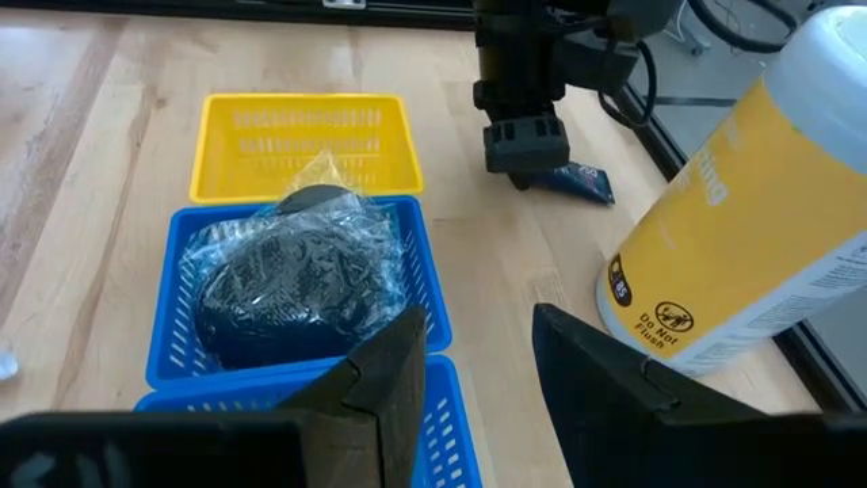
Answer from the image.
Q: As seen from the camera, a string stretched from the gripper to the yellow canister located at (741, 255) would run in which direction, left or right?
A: right
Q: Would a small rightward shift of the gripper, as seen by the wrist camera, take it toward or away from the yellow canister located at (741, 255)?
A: toward
